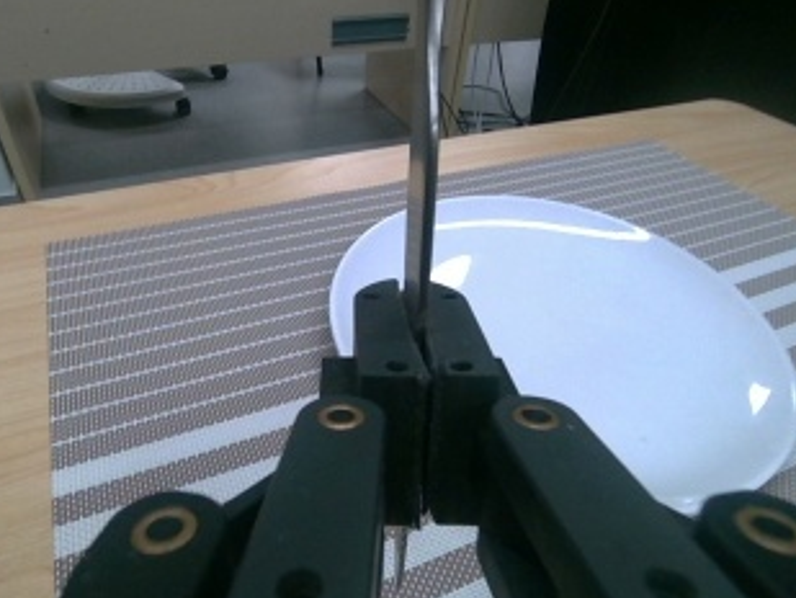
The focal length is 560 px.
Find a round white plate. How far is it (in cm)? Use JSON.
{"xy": [629, 338], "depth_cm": 26.3}
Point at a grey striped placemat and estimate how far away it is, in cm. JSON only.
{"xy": [189, 338], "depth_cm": 25.5}
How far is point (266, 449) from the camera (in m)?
0.21
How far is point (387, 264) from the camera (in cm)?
28.6
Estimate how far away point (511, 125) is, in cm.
184.7
